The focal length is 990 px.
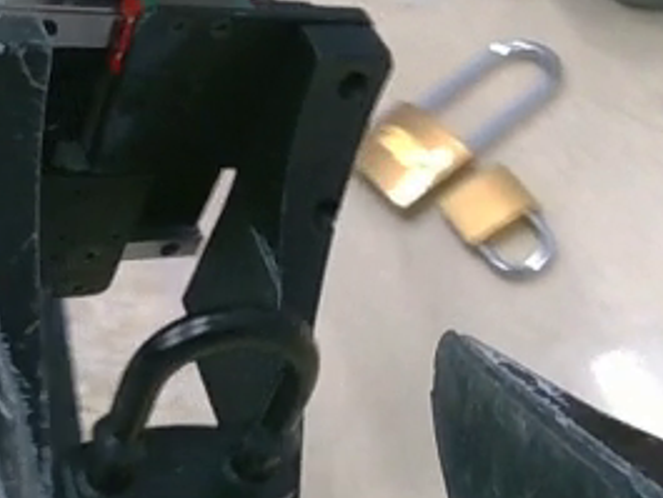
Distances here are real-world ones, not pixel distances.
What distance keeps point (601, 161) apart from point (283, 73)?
0.287 metres

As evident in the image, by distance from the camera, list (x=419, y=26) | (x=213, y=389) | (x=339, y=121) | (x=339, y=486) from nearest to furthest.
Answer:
(x=339, y=121)
(x=213, y=389)
(x=339, y=486)
(x=419, y=26)

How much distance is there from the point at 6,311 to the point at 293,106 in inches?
3.15

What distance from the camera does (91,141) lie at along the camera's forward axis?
0.746 feet

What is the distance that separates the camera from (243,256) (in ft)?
0.815

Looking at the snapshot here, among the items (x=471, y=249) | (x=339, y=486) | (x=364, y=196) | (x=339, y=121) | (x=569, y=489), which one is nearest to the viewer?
(x=569, y=489)

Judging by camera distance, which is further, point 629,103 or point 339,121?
point 629,103

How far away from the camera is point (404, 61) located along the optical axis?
56.5cm

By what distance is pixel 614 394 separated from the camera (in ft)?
1.372

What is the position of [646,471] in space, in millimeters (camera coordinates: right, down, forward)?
(28, 20, 95)

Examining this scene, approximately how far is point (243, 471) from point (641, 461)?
13.7 cm

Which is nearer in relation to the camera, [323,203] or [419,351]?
[323,203]

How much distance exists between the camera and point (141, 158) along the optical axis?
0.236m

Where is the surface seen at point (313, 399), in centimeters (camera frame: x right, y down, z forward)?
(-0.9, 6.9, 46.2)

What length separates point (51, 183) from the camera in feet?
0.749

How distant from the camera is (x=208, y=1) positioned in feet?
0.694

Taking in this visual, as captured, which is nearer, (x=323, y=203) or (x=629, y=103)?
(x=323, y=203)

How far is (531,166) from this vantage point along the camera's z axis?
1.626 ft

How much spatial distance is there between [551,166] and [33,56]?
0.348 meters

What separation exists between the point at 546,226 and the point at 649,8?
13.7 cm

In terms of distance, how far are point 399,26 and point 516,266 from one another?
0.618 feet

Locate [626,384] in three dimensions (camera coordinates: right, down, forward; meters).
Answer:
(0.117, 0.054, 0.419)

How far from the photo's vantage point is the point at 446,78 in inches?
21.48
